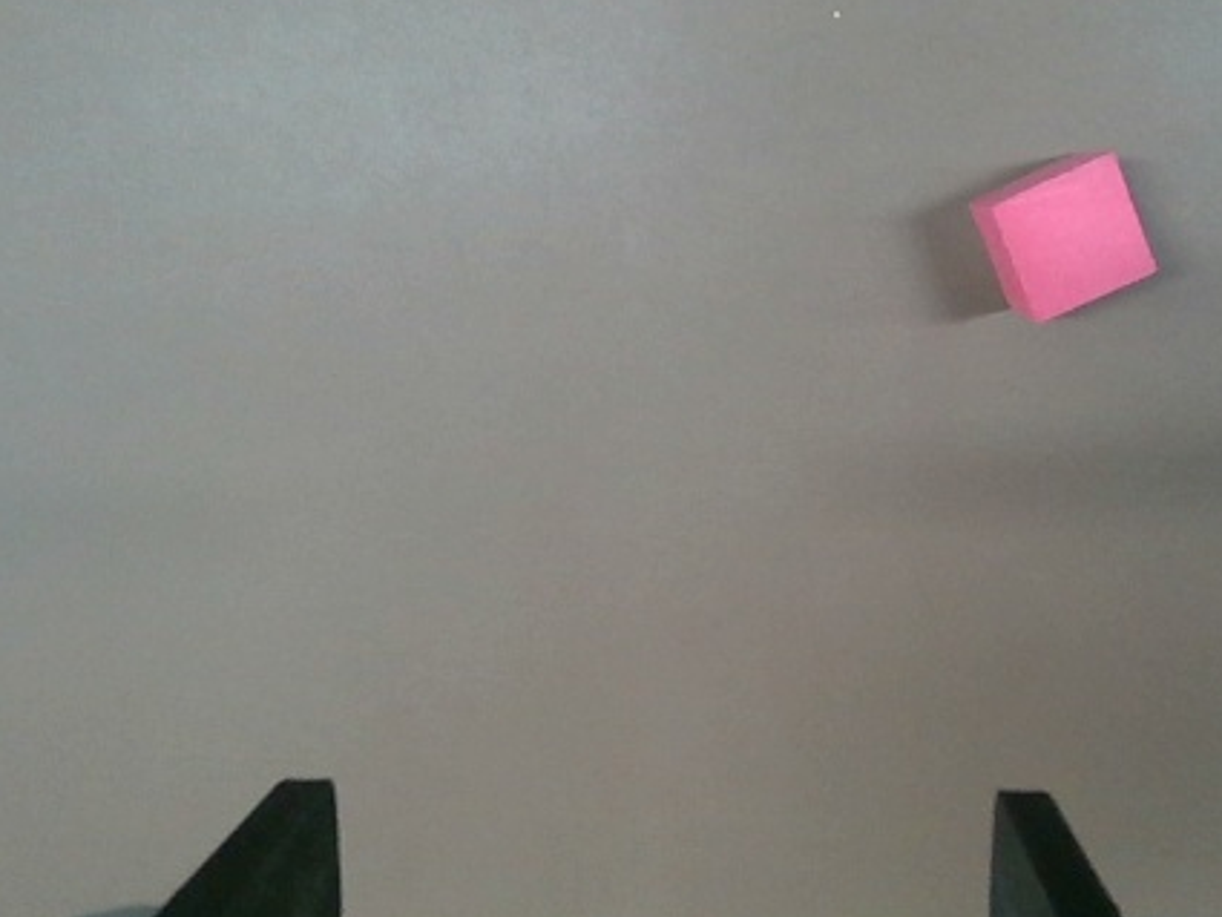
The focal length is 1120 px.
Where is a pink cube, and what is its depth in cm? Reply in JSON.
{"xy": [1062, 231], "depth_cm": 50.5}
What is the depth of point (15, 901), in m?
0.687
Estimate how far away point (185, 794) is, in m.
0.664
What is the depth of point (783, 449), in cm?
59.7
